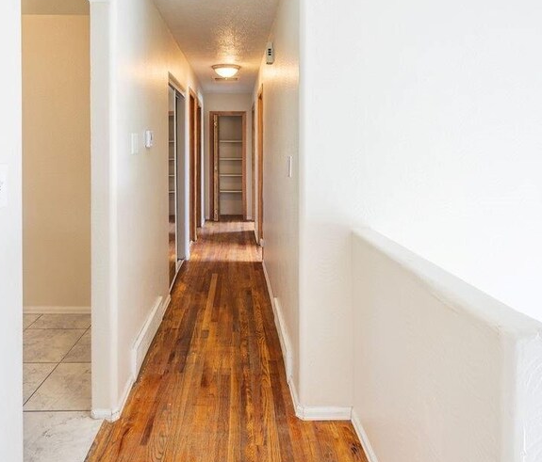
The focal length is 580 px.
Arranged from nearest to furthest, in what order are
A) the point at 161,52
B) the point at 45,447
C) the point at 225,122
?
1. the point at 45,447
2. the point at 161,52
3. the point at 225,122

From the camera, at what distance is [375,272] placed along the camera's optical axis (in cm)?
209

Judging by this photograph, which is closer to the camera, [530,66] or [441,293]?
[441,293]

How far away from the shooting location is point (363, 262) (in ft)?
7.55

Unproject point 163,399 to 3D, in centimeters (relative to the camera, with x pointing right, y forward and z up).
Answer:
(-52, 282, -82)

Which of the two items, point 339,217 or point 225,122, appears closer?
point 339,217

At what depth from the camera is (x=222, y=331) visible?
155 inches

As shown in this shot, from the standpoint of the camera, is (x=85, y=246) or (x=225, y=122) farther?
(x=225, y=122)

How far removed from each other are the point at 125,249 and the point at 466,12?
75.3 inches

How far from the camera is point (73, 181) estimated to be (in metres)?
4.22

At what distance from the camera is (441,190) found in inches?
99.2

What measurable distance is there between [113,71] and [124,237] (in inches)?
31.5

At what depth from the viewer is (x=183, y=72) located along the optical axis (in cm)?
578

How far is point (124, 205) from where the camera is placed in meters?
2.87

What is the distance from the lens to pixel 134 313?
3.16 metres

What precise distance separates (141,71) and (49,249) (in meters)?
1.72

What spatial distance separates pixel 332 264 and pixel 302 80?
31.9 inches

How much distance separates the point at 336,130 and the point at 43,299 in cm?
287

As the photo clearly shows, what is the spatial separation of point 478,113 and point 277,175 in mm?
1747

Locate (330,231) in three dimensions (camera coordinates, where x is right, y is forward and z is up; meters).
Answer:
(0.26, 2.53, 0.00)

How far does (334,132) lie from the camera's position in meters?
2.48

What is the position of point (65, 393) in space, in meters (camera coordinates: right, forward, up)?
(-1.02, 2.88, -0.81)

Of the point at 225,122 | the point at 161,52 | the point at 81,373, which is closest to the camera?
the point at 81,373
